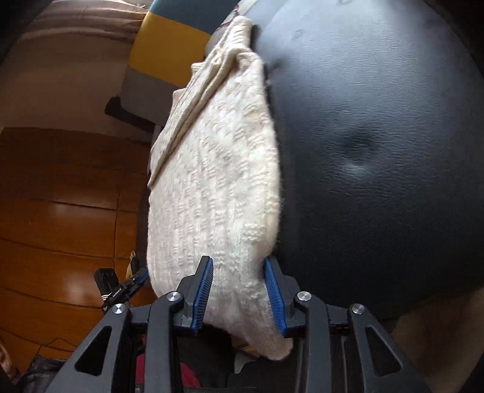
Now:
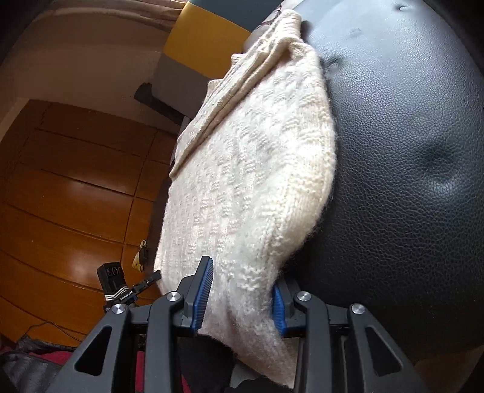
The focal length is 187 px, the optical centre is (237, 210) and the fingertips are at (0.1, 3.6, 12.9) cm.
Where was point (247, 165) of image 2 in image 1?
[209, 171]
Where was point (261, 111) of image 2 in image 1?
[217, 121]
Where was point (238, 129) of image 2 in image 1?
[200, 139]
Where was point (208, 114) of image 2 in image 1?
[175, 126]
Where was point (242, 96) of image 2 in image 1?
[201, 107]
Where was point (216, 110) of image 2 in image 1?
[181, 121]
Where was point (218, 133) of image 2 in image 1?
[185, 143]
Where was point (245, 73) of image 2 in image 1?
[202, 85]
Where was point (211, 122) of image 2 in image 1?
[178, 132]
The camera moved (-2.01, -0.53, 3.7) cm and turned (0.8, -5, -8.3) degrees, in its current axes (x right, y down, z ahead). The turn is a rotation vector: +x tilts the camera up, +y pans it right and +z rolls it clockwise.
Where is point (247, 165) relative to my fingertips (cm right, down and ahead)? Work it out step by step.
Same point in image 1: (209, 171)
Lens distortion: too large to triangulate
Estimated depth ~ 16.3 cm
Right of the camera = (x - centre x) * depth / focal length = (247 - 237) * 16.3 / 187 = 0.9 cm
Down from the camera = (y - centre y) * depth / focal length = (165 - 210) * 16.3 / 187 = -3.9 cm
From the fingertips = (right, down, depth) - fingertips = (0.9, -3.9, 16.3) - (0.1, 3.6, 12.9) = (0.8, -7.5, 3.4) cm
Would closing now pinch that exact spot? no
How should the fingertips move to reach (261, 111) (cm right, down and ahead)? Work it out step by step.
Same point in image 1: (217, 121)
Lens distortion: too large to triangulate
Estimated depth ~ 16.2 cm
Right of the camera ~ 2.3 cm
Down from the camera ~ -9.7 cm
From the fingertips = (right, down, depth) - fingertips = (2.3, -9.7, 16.2) - (0.1, 3.6, 12.9) = (2.2, -13.3, 3.3) cm
Would closing now pinch that exact spot? no
